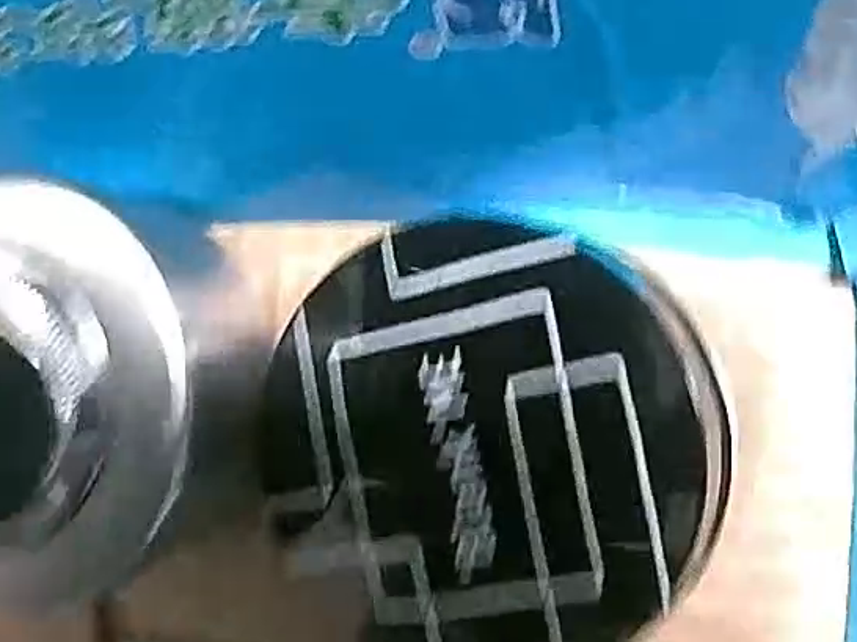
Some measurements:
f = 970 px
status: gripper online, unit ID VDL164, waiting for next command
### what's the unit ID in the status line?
VDL164

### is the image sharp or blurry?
Blurry, fine detail is smeared.

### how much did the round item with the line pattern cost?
Can't tell from a photo.

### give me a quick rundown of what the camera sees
A round black object with pale angular lines and an unreadable strip of markings sits near the middle. To its left is part of a shiny silver round thing with a dark centre. There's bright blue across the top and a pale, light brown area underneath.

### Verify: width of the black round tin at (498, 452) > 40 millimetres? (yes/no)
yes

